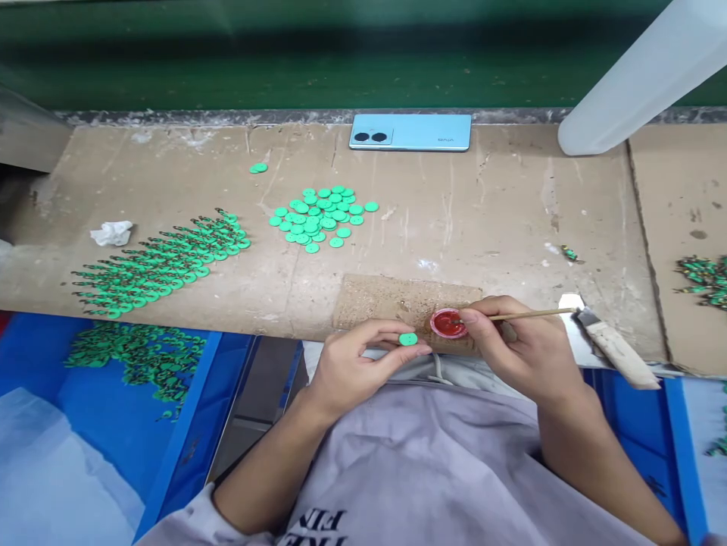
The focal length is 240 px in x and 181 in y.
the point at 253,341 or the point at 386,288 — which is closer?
the point at 386,288

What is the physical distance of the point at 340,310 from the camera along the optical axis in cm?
28.2

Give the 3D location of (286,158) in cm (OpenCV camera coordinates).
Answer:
(-11.0, -21.5, 34.4)

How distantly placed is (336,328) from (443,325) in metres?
0.121

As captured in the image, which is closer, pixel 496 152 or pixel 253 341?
pixel 496 152

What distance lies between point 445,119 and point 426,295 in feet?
1.034

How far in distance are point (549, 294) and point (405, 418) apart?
0.267m

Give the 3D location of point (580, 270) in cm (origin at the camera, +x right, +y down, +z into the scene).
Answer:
(24.8, -0.4, 27.2)

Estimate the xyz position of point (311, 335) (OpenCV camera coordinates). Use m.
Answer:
(-0.062, 0.097, 0.284)

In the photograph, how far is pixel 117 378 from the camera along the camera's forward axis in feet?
1.683

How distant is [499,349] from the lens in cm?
18.8

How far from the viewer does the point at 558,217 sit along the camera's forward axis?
288 millimetres

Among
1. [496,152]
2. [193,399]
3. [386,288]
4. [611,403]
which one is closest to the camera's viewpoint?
[386,288]

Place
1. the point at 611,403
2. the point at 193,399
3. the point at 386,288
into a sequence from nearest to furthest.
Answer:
the point at 386,288
the point at 193,399
the point at 611,403

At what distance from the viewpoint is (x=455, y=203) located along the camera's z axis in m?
0.308

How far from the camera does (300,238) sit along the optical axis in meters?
0.310

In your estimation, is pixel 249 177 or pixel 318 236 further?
pixel 249 177

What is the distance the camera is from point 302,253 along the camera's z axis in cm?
30.9

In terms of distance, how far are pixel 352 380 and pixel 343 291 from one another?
0.410ft

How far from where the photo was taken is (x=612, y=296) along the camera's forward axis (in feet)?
0.862

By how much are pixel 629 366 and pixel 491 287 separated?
15.9 centimetres

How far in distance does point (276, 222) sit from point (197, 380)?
0.358m

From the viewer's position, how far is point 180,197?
1.140 feet
